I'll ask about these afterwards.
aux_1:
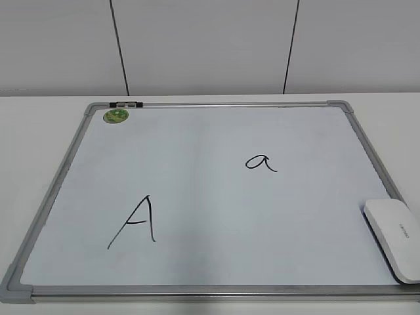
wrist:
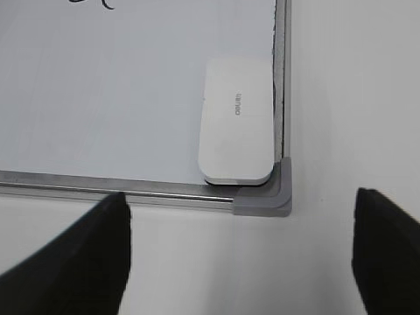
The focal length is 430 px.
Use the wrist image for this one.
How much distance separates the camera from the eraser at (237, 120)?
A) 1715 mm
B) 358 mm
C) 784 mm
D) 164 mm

B)

